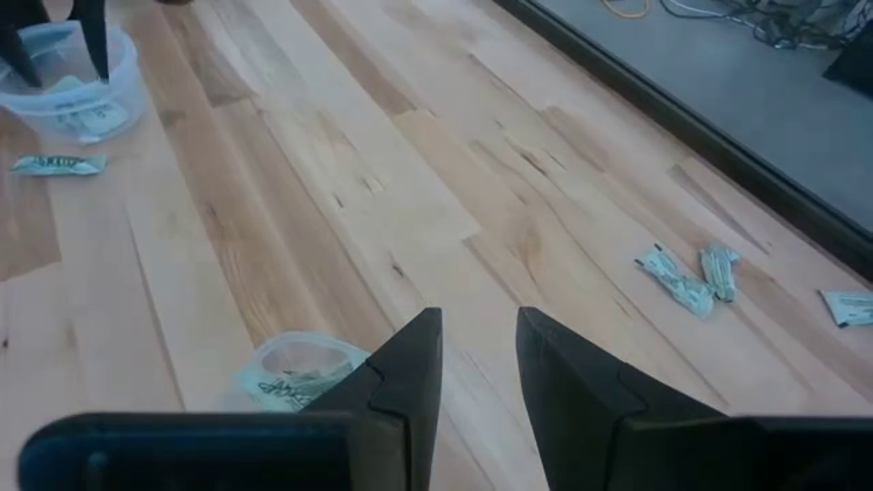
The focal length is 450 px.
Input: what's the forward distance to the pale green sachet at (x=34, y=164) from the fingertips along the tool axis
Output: Still 23.6 centimeters.
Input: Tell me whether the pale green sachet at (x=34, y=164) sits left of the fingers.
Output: yes
